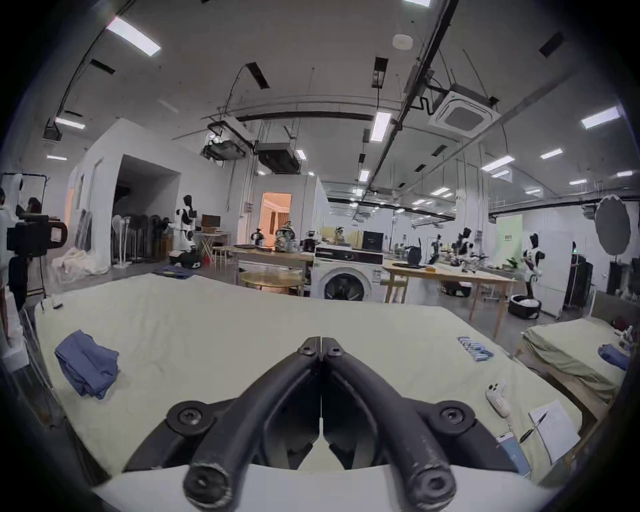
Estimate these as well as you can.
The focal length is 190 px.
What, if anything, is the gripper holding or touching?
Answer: The gripper's jaws are closed together and do not appear to be holding anything.
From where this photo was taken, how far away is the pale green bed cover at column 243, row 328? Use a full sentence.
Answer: As far as I can tell, the pale green bed cover at column 243, row 328 is 0.65 metres from the camera.
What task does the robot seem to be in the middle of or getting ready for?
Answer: Tidying items on a bed
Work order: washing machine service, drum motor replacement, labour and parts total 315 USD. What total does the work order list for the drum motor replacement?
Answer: 315 USD
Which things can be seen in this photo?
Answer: A bed with a pale green cover, a folded blue cloth, a white handheld object, a pen on white paper, a washing machine, tables and several robots are in view.
